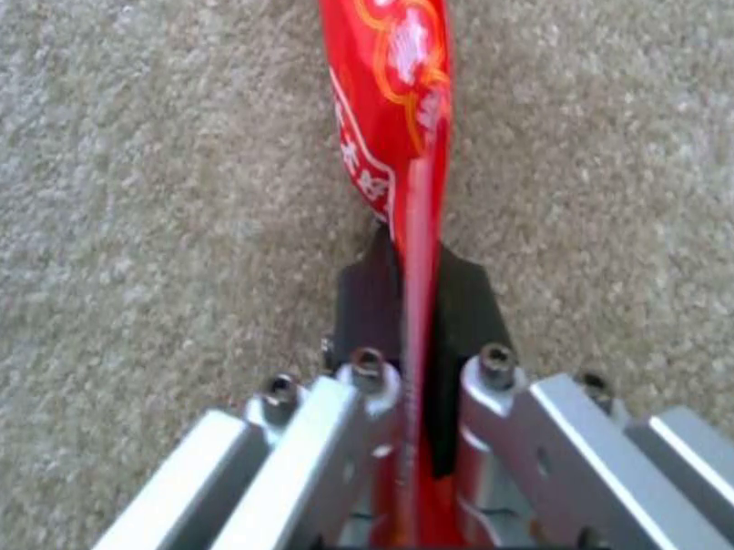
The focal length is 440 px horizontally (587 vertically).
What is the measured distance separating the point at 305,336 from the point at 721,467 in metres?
0.100

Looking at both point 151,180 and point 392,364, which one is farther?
point 151,180

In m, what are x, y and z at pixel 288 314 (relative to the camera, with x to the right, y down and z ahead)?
(-0.025, 0.009, 0.136)

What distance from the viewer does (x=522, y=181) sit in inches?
5.38

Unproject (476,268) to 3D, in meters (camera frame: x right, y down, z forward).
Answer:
(0.029, -0.001, 0.115)

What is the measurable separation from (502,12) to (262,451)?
5.20 inches

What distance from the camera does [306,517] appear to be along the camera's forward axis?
6.3 centimetres

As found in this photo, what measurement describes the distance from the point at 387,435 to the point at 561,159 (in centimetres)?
9.0

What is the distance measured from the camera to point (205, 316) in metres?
0.131

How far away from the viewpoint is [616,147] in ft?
0.445

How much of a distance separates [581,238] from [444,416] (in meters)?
0.065

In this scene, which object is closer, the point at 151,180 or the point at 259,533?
the point at 259,533

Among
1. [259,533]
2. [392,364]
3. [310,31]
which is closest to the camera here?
[259,533]

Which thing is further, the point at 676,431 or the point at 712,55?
the point at 712,55

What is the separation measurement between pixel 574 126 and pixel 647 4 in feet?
0.139

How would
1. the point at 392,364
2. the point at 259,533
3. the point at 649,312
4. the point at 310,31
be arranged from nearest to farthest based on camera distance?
1. the point at 259,533
2. the point at 392,364
3. the point at 649,312
4. the point at 310,31

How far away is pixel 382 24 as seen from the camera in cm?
10.1

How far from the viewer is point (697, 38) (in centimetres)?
13.9

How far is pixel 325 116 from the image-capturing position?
14.8cm

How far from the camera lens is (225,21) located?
0.500 feet

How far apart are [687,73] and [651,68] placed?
0.011 metres

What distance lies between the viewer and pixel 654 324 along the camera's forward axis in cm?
12.5

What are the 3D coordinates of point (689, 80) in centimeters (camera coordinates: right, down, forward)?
(10.2, -4.6, 13.7)
